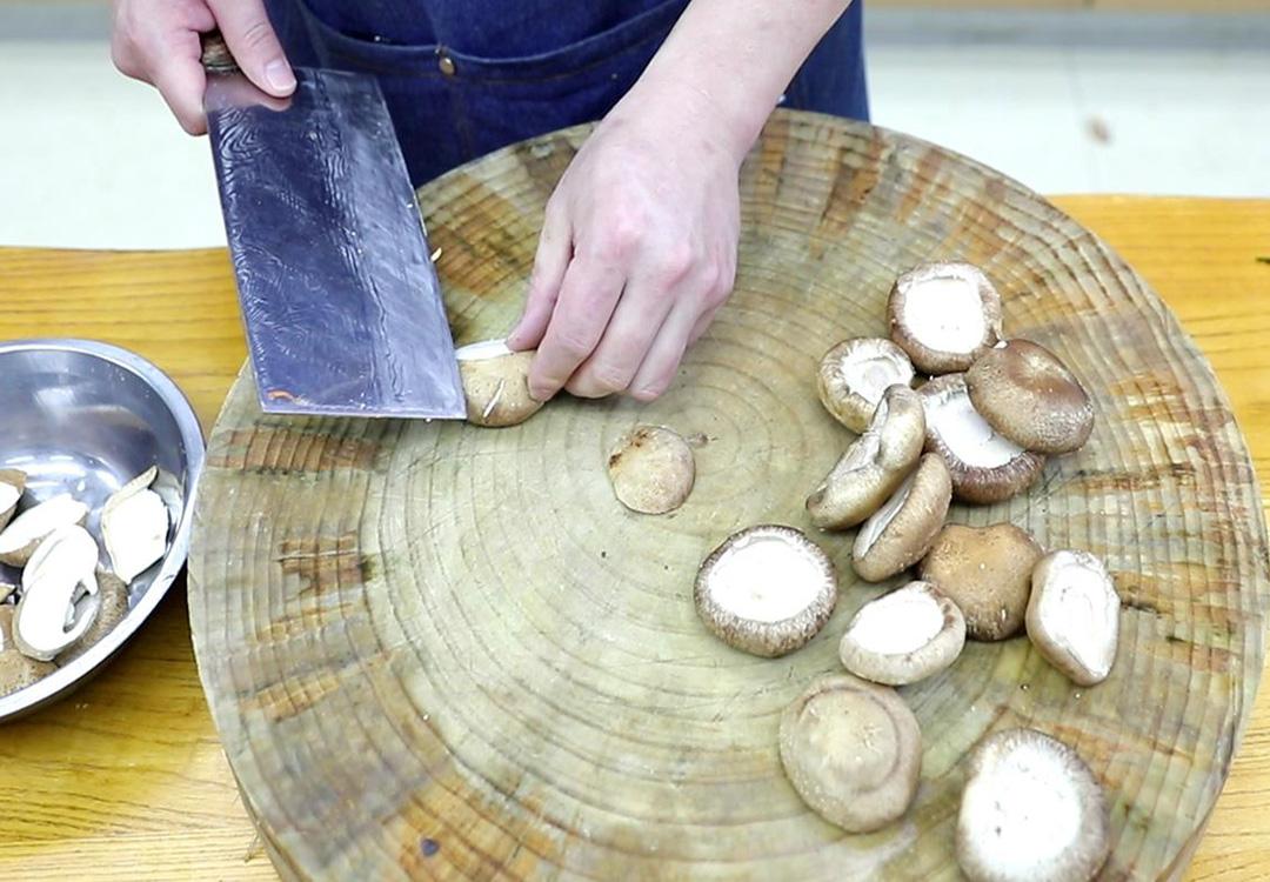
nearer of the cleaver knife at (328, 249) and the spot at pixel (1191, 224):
The cleaver knife at (328, 249)
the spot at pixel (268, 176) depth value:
36.5 in
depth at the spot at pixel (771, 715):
31.9 in
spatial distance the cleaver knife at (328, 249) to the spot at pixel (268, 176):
2.1 in
